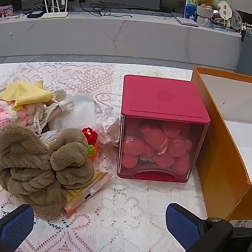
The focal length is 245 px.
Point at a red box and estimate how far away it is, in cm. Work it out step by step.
Position in the image: (163, 127)
Opposite edges: (120, 126), (205, 133)
Apparent size = sqrt((205 - 120)^2 + (133 - 126)^2) = 85 px
True size: about 11.7 cm
Distance = focal length * true size / apparent size = 245 * 11.7 / 85 = 33.7 cm
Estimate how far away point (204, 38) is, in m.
1.594
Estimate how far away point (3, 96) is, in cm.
42.1
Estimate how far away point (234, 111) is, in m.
0.485
